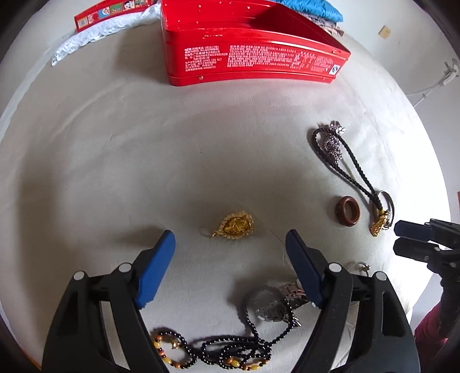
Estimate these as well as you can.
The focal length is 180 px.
<question>Quick check: the gold pendant wider than 0.75 centimeters? Write 1 for yes and 0 for no.</question>
<answer>1</answer>
<question>How far off is the metal watch from whoever took this picture? No need to be exact.</question>
<answer>~10 centimeters.</answer>
<question>Estimate the actual length of the gold pendant. No need to be exact.</question>
<answer>~3 centimeters.</answer>
<question>How far does the camera sit from the gold pendant? No need to be exact.</question>
<answer>~12 centimeters.</answer>
<question>Let me know the depth of the open red tin. No need to be exact.</question>
<answer>~14 centimeters.</answer>
